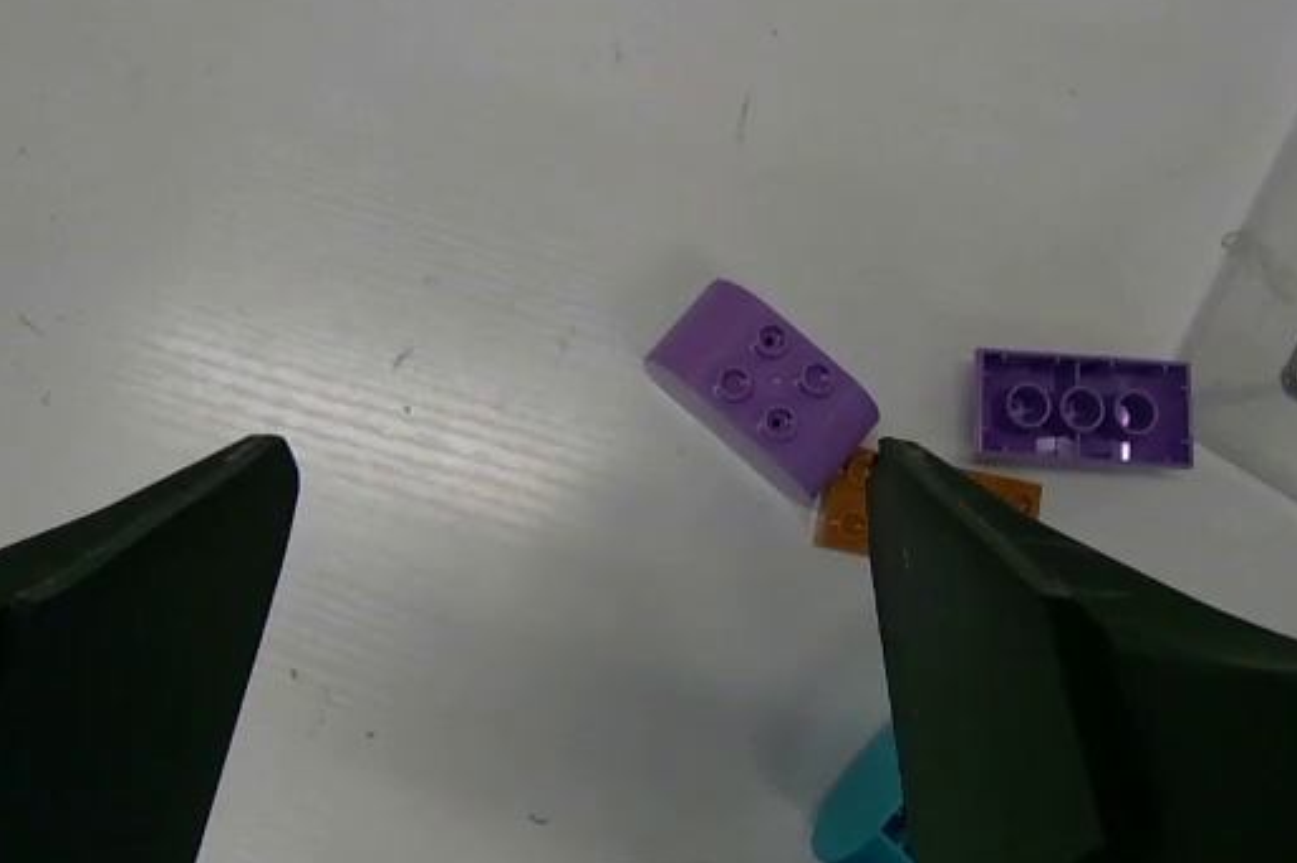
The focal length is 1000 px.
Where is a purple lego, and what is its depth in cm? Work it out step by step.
Position in the image: (750, 377)
Opposite edges: (683, 318), (846, 460)
Apparent span = √((846 − 683)² + (460 − 318)²) = 216 px
Actual span ≈ 5.9 cm
Distance from the camera = focal length × actual span / apparent span = 1000 × 5.9 / 216 = 27.3 cm
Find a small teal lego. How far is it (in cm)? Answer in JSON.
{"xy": [861, 831], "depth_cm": 25.2}
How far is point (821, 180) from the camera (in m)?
0.318
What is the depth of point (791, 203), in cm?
31.6
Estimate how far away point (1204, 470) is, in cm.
30.5
